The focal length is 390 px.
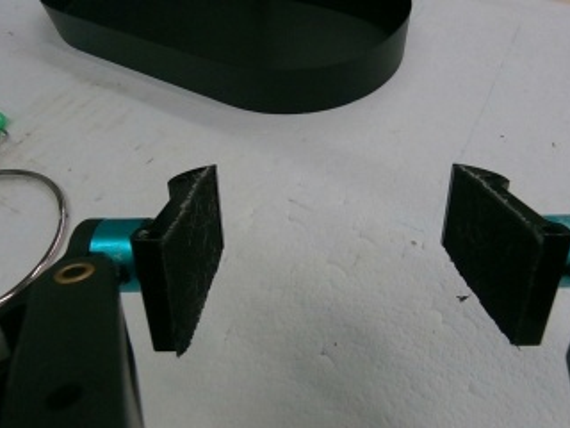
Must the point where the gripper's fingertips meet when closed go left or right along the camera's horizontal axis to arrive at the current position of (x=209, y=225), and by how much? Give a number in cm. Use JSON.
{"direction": "left", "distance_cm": 3.4}

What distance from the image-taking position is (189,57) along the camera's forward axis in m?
0.227

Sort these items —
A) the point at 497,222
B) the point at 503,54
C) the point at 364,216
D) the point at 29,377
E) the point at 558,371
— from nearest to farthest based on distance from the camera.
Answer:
1. the point at 29,377
2. the point at 497,222
3. the point at 558,371
4. the point at 364,216
5. the point at 503,54

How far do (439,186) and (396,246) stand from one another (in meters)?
0.043

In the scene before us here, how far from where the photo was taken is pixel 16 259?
0.183 m

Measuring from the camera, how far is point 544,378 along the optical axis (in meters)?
0.131

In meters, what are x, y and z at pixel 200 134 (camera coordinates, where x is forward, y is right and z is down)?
(0.226, -0.048, -0.046)

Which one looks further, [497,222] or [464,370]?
[464,370]

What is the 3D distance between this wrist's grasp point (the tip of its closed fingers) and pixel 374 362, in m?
0.059

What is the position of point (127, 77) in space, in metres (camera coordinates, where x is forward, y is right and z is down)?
(0.267, -0.107, -0.093)

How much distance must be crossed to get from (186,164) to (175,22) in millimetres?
162

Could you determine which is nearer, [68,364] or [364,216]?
[68,364]

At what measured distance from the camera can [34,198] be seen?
0.205 metres

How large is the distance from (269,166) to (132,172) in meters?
0.074

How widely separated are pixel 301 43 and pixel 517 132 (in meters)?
0.155

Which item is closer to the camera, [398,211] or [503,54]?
[398,211]

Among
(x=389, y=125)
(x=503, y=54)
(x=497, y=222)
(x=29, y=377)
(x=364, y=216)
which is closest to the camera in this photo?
(x=29, y=377)

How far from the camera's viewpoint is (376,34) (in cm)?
27.3

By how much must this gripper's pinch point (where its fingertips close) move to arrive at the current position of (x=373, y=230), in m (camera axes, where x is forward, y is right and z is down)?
(0.063, 0.026, 0.001)

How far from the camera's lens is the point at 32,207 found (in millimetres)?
202

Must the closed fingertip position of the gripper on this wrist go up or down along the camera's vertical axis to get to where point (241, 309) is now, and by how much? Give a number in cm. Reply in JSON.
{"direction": "down", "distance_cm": 3.2}

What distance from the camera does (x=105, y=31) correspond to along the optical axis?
0.256 m

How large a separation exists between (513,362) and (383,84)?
17.2 cm

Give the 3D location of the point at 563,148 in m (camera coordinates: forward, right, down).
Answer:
(0.195, 0.146, -0.034)

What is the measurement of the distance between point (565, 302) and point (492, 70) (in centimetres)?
16.0

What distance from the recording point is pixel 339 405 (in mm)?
133

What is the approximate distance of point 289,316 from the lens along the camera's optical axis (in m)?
0.154
